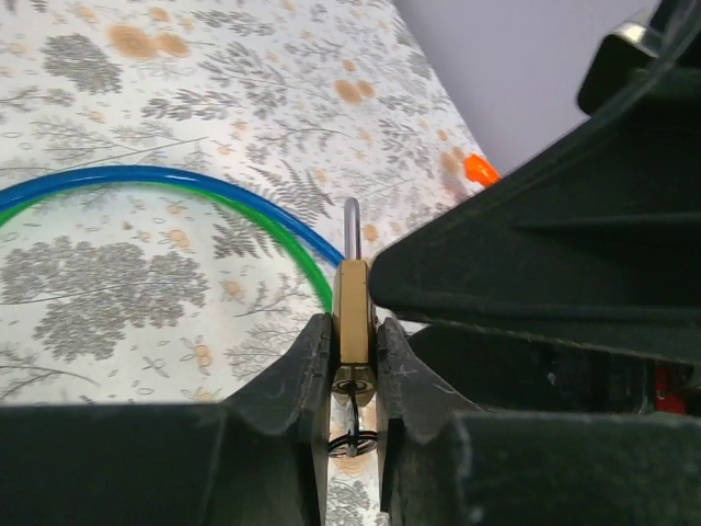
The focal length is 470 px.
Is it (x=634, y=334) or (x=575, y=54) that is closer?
(x=634, y=334)

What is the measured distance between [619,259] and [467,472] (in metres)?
0.08

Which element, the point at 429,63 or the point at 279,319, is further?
the point at 429,63

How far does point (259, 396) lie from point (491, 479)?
0.194ft

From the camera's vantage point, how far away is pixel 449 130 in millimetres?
730

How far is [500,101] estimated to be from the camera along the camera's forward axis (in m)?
0.76

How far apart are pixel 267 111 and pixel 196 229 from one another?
180mm

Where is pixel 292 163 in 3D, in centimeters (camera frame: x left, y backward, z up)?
(6.0, -49.2, 10.3)

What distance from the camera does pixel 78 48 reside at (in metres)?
0.40

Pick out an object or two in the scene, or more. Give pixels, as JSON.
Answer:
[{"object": "small dark ring", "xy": [354, 443]}]

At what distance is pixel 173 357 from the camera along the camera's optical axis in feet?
1.10

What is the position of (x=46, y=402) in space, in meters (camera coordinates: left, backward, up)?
(0.181, -0.280, -0.083)

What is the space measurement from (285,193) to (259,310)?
13.3 centimetres

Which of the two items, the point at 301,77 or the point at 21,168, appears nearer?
the point at 21,168

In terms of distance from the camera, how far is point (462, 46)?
2.549 feet

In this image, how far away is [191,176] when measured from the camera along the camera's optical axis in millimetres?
380

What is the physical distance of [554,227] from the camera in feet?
0.33

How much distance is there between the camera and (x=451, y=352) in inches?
7.10
